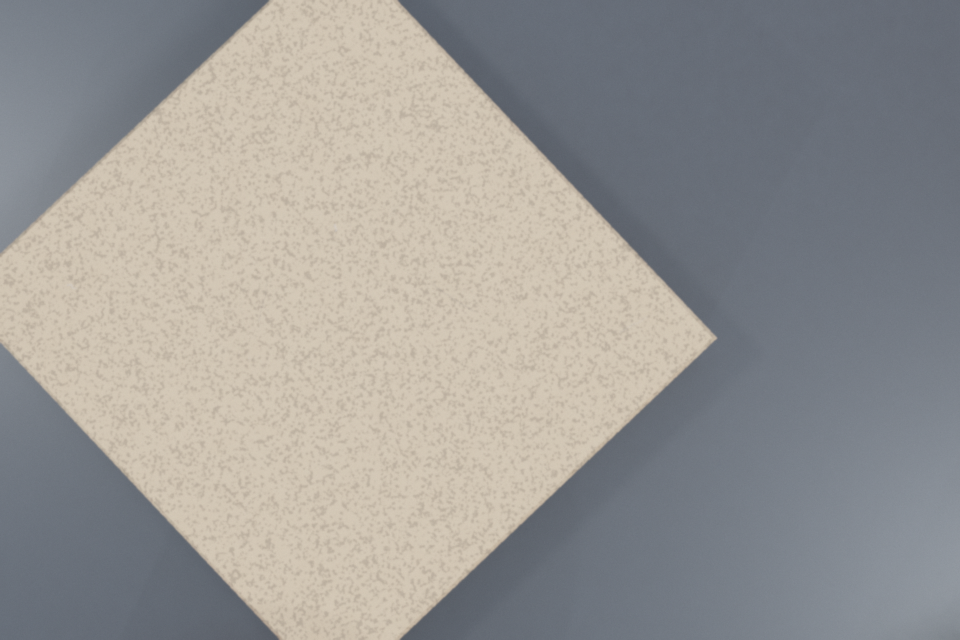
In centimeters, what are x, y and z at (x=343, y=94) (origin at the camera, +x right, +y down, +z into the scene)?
(-2.8, -4.7, 26.9)

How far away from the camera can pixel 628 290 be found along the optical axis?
10.56 inches

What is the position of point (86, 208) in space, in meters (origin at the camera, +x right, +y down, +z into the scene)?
(-0.081, -0.023, 0.268)

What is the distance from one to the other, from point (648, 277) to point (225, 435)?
0.093 metres

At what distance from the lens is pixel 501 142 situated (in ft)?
0.881

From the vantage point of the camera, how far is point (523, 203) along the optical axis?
268 mm

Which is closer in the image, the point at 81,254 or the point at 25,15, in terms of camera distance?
the point at 81,254

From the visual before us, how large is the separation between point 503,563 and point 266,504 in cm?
5.6

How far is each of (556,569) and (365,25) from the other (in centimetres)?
12.5

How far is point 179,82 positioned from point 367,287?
0.068 m

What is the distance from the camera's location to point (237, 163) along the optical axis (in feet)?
0.881

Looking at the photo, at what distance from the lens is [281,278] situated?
0.880 feet

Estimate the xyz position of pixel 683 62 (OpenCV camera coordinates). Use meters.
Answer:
(0.046, -0.058, 0.291)

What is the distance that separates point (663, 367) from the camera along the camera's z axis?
0.268 metres

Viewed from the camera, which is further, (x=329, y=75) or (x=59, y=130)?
(x=59, y=130)

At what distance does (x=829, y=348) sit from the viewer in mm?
290

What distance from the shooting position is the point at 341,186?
268 mm

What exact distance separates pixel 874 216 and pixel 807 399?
0.044 m

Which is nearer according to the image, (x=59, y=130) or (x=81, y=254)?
(x=81, y=254)

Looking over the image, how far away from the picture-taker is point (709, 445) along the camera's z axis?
290 mm

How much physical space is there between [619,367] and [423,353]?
1.59 inches
